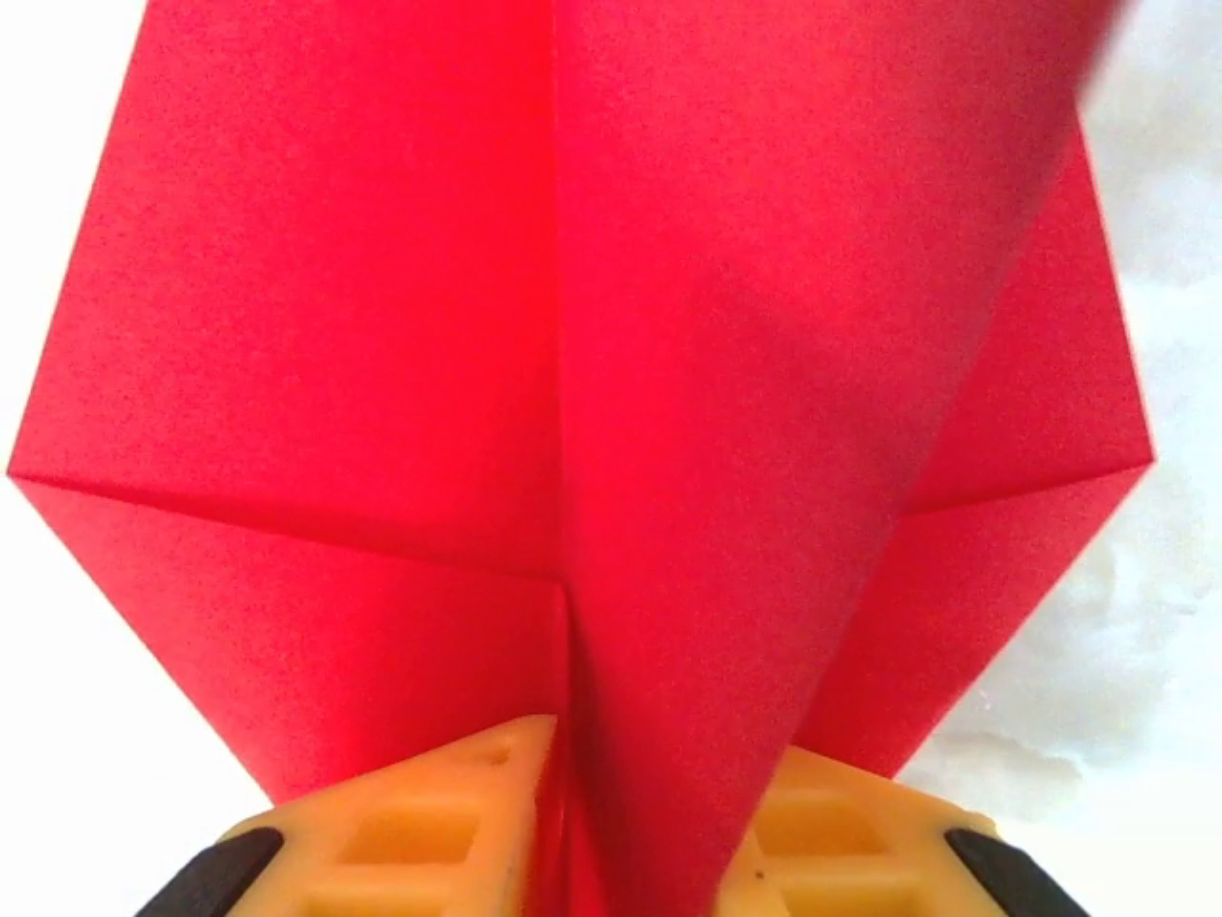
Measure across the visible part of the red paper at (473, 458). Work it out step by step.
True size ≈ 11.8 cm
Endpoints: (14, 458), (1148, 458)
Apparent size = 1148 − 14 = 1134 px
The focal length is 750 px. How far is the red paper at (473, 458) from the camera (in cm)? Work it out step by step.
Distance from the camera = focal length × true size / apparent size = 750 × 11.8 / 1134 = 7.8 cm
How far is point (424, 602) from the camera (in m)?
0.080
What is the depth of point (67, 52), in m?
0.082
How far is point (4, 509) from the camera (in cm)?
9.9
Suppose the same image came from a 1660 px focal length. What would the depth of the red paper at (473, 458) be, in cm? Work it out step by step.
Distance from the camera = focal length × true size / apparent size = 1660 × 11.8 / 1134 = 17.3 cm
